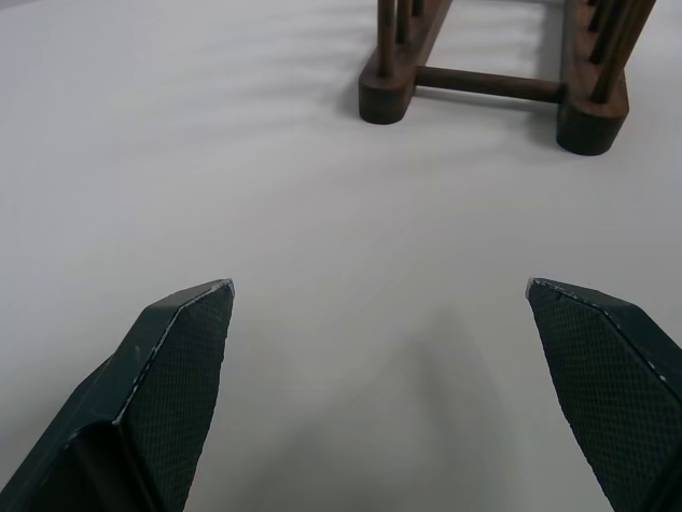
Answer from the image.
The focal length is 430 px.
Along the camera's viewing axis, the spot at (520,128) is 19.2cm out.
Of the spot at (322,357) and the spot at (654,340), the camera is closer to the spot at (654,340).
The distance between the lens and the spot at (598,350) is 7.4cm.
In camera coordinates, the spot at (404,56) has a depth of 20.9cm.
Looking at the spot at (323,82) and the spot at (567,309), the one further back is the spot at (323,82).
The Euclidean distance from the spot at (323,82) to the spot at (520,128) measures 10.2cm.
